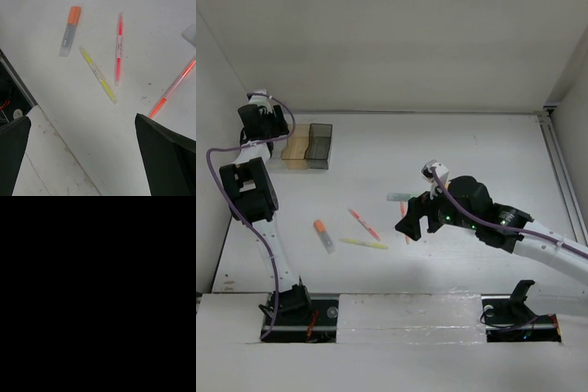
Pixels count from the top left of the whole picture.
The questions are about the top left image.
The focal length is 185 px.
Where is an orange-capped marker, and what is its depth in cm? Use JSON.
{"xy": [69, 31], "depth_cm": 42.1}
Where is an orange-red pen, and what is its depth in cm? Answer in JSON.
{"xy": [158, 106], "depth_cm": 32.1}
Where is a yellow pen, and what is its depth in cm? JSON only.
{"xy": [98, 74], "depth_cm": 38.1}
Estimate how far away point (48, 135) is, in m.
0.410
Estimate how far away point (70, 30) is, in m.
0.421
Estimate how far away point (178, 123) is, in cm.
30.7
